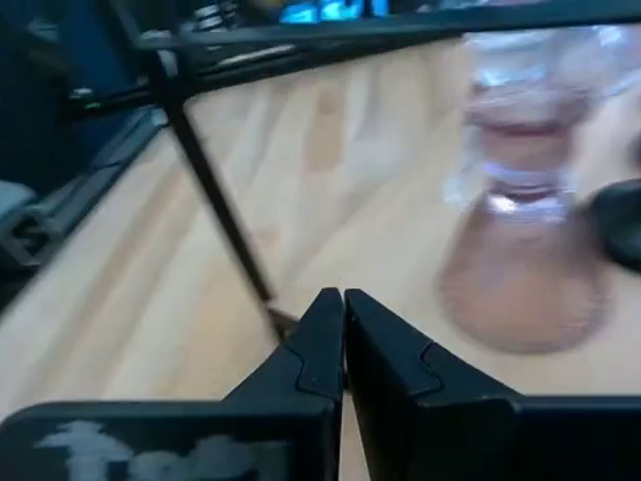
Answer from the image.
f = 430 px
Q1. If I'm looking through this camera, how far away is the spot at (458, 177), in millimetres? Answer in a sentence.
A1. The depth of the spot at (458, 177) is 280 millimetres.

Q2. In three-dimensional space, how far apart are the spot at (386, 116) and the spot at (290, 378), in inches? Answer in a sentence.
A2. The distance separating the spot at (386, 116) and the spot at (290, 378) is roughly 17.8 inches.

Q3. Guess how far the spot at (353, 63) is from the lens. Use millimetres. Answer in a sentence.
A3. The camera is separated from the spot at (353, 63) by 656 millimetres.

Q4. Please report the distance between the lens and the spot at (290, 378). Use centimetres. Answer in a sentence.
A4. In this image, the depth of the spot at (290, 378) is roughly 6.3 centimetres.

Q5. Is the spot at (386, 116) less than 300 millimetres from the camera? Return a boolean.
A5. False

